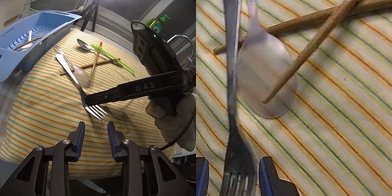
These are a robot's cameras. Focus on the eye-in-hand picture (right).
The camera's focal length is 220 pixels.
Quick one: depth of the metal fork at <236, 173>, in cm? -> Looks like 12.9 centimetres.
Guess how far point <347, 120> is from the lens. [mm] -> Approximately 113 millimetres.
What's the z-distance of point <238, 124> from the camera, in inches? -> Depth: 5.3 inches.
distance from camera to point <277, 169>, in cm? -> Around 12.2 centimetres.
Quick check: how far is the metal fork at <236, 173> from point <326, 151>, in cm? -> Close to 5.7 centimetres.
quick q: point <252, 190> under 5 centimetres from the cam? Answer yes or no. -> No.
